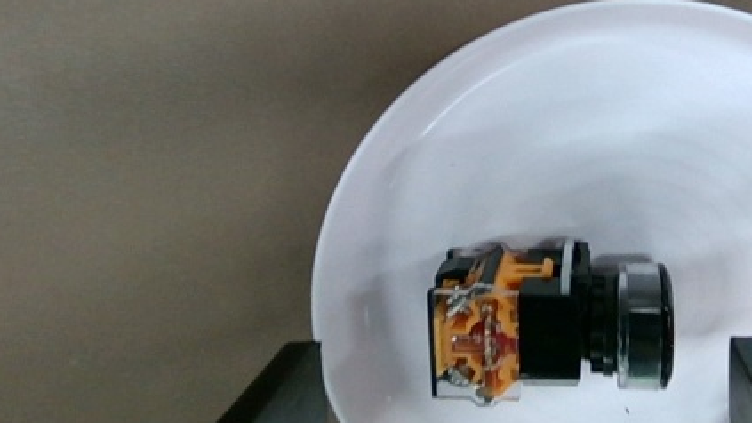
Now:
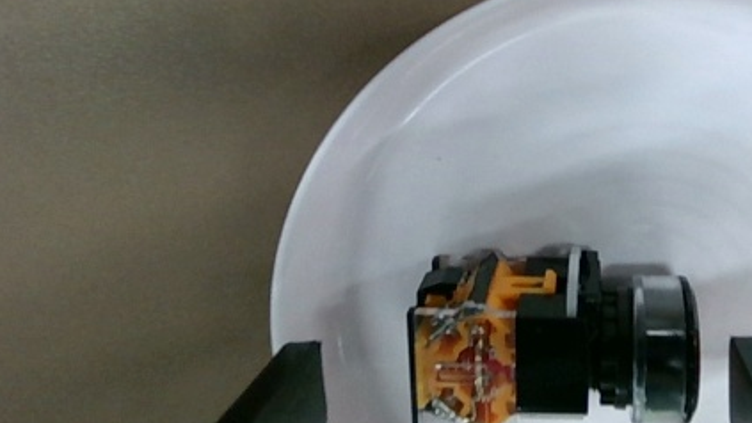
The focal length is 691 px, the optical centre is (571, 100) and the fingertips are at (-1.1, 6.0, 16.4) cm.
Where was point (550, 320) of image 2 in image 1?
[547, 297]
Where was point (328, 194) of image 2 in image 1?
[358, 197]
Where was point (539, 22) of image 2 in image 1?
[538, 47]
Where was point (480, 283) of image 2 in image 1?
[488, 270]
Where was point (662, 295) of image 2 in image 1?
[643, 280]
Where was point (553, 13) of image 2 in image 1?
[550, 40]
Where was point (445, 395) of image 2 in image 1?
[459, 364]
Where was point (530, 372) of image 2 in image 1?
[531, 343]
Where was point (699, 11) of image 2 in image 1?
[672, 38]
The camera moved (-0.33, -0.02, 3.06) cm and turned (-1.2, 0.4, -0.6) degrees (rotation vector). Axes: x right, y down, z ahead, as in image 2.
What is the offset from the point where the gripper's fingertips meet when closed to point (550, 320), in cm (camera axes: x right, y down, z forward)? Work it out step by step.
Same point in image 1: (547, 297)
Lens distortion: small
Corrected for the turn = (547, 297) rotated by (1.2, -0.4, 0.6) degrees = (540, 281)
Parallax in y = 281 - 320 = -39 px
Pixels from centre = 281 - 100 = 181 px
Depth = (focal length * move down - pixels from centre * move ahead) / parallax = (691 * (-0.02) - 181 * 3.06) / (-39) = (-13.82 - 553.86) / (-39) = -567.68 / (-39) = 14.6 cm
Right of the camera = (x - centre x) * depth / focal length = (550 - 571) * 14.6 / 691 = -0.4 cm
Down from the camera = (y - centre y) * depth / focal length = (320 - 100) * 14.6 / 691 = 4.6 cm
From the fingertips = (right, down, depth) - fingertips = (-0.4, 4.6, 14.6) - (-1.1, 6.0, 16.4) = (0.7, -1.4, -1.8) cm
Would the fingertips close on that exact spot? maybe
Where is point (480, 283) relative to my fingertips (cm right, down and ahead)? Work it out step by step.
Same point in image 1: (488, 270)
Lens distortion: small
Corrected for the turn = (488, 270) rotated by (1.2, -0.4, 0.6) degrees = (482, 254)
Parallax in y = 254 - 283 = -29 px
Pixels from centre = 254 - 100 = 154 px
Depth = (focal length * move down - pixels from centre * move ahead) / parallax = (691 * (-0.02) - 154 * 3.06) / (-29) = (-13.82 - 471.24) / (-29) = -485.06 / (-29) = 16.7 cm
Right of the camera = (x - centre x) * depth / focal length = (480 - 571) * 16.7 / 691 = -2.2 cm
Down from the camera = (y - centre y) * depth / focal length = (283 - 100) * 16.7 / 691 = 4.4 cm
From the fingertips = (right, down, depth) - fingertips = (-2.2, 4.4, 16.7) - (-1.1, 6.0, 16.4) = (-1.1, -1.6, 0.3) cm
Would the fingertips close on that exact spot? maybe
